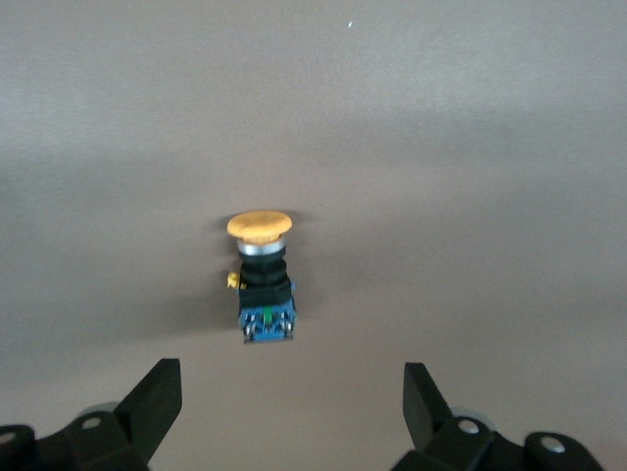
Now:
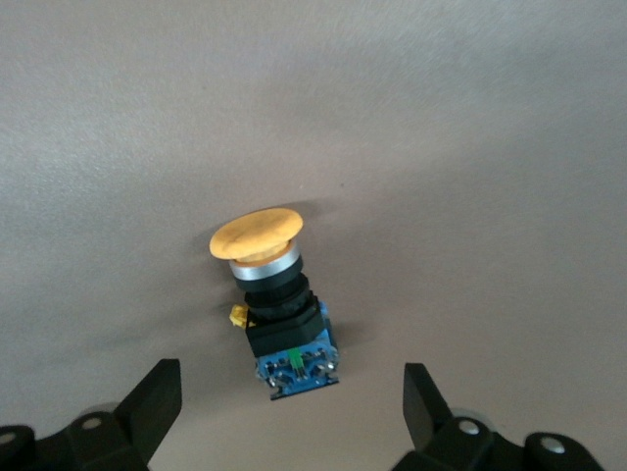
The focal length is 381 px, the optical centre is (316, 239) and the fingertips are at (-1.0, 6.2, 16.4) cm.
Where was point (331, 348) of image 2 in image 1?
[293, 312]
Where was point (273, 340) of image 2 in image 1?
[256, 298]
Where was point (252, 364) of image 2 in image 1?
[235, 314]
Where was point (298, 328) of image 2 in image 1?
[274, 293]
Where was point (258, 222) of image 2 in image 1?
[263, 217]
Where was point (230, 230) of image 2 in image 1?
[243, 219]
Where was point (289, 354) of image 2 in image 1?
[263, 310]
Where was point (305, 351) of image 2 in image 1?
[275, 311]
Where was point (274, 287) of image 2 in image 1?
[265, 263]
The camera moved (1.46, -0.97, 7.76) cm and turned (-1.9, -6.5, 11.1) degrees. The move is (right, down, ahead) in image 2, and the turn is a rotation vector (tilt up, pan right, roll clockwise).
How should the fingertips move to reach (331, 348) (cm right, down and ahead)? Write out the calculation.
Match in image 1: (293, 312)
Lens distortion: small
Corrected for the turn = (293, 312) rotated by (1.9, 6.5, -11.1) degrees = (349, 298)
Disparity in y = 298 - 348 = -50 px
Pixels from centre = 298 - 239 = 59 px
Depth = (focal length × move down - pixels from centre × move ahead) / disparity = (381 × (-0.97) - 59 × 7.76) / (-50) = (-369.57 - 457.84) / (-50) = -827.41 / (-50) = 16.5 cm
Right of the camera = (x - centre x) × depth / focal length = (331 - 316) × 16.5 / 381 = 0.6 cm
Down from the camera = (y - centre y) × depth / focal length = (348 - 239) × 16.5 / 381 = 4.7 cm
Offset = (right, down, depth) - fingertips = (0.6, 4.7, 16.5) - (-1.0, 6.2, 16.4) = (1.6, -1.5, 0.1) cm
Between the fingers? maybe
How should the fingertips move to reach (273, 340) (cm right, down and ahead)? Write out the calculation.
Match in image 1: (256, 298)
Lens distortion: small
Corrected for the turn = (256, 298) rotated by (1.9, 6.5, -11.1) degrees = (311, 291)
Disparity in y = 291 - 340 = -49 px
Pixels from centre = 291 - 239 = 52 px
Depth = (focal length × move down - pixels from centre × move ahead) / disparity = (381 × (-0.97) - 52 × 7.76) / (-49) = (-369.57 - 403.52) / (-49) = -773.09 / (-49) = 15.8 cm
Right of the camera = (x - centre x) × depth / focal length = (273 - 316) × 15.8 / 381 = -1.8 cm
Down from the camera = (y - centre y) × depth / focal length = (340 - 239) × 15.8 / 381 = 4.2 cm
Offset = (right, down, depth) - fingertips = (-1.8, 4.2, 15.8) - (-1.0, 6.2, 16.4) = (-0.8, -2.0, -0.6) cm
Between the fingers? no
